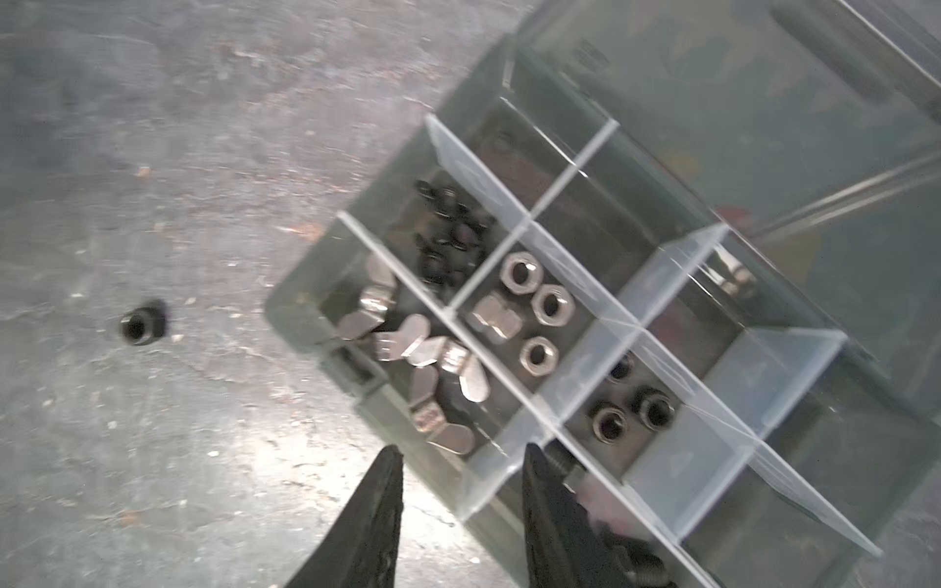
What's the horizontal offset of the grey organizer box at (687, 460) from the tool tip in this view? Use inches. Roughly is fine. Answer: 5 to the right
Is the separation between the nut at (521, 274) and the tool tip below 7 inches? Reply YES or NO. Answer: YES
